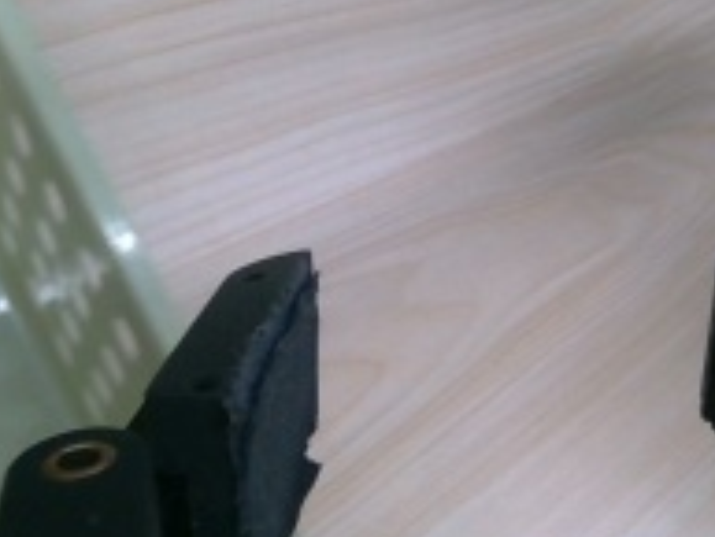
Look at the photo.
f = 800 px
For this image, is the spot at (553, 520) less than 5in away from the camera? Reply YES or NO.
NO
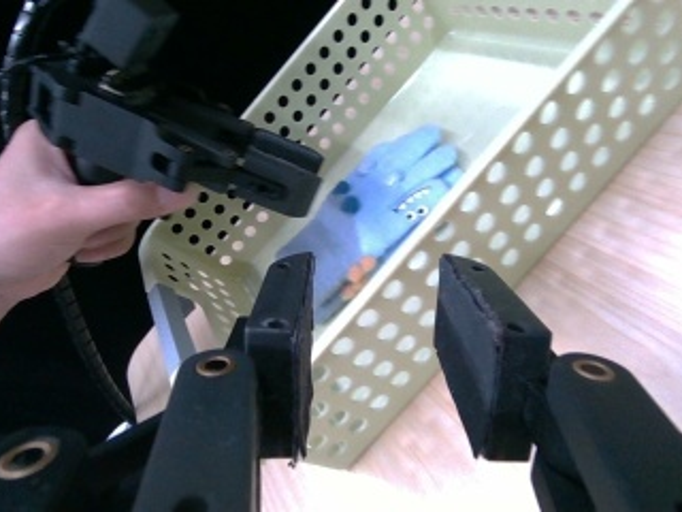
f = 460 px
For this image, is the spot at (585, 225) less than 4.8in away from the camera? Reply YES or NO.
NO
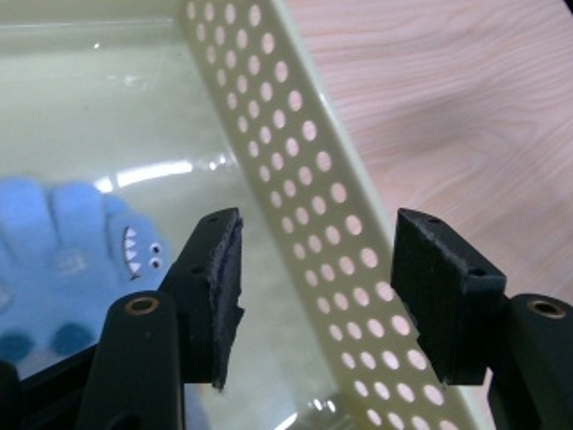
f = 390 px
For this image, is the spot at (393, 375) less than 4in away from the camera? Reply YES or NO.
NO
